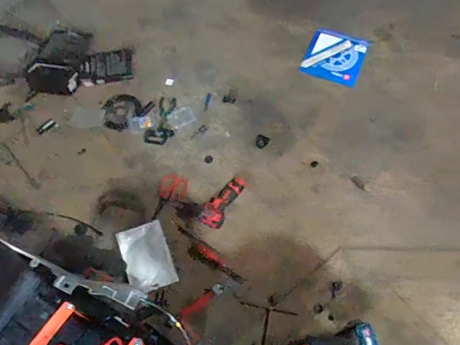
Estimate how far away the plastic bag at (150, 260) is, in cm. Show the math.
Opposite edges: (136, 227), (156, 289)
Physical size ≈ 22.8 cm
Apparent size = √((156 - 136)² + (289 - 227)²) = 65 px
Focal length ≈ 370 px
Distance = focal length × physical size / apparent size = 370 × 22.8 / 65 = 129.8 cm
